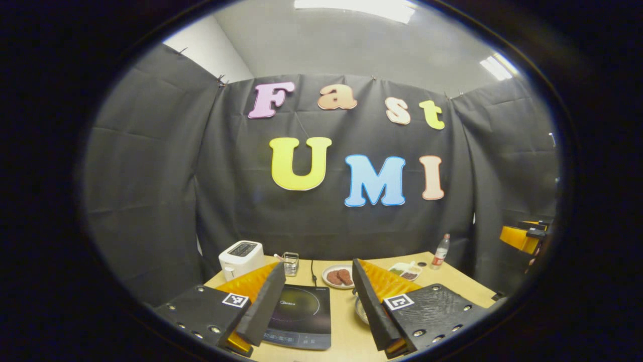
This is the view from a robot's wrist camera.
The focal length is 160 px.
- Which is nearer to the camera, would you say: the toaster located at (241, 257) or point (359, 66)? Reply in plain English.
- The nearer to the camera, of the toaster located at (241, 257) and point (359, 66), is the toaster located at (241, 257).
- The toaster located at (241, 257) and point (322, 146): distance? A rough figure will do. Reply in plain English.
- distance from the toaster located at (241, 257) to point (322, 146) is roughly 749 mm
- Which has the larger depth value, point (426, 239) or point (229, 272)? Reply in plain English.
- Between point (426, 239) and point (229, 272), the object deeper in the scene is point (426, 239).
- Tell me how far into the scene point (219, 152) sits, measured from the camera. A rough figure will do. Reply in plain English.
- Measured from the camera, point (219, 152) is 857 mm away.
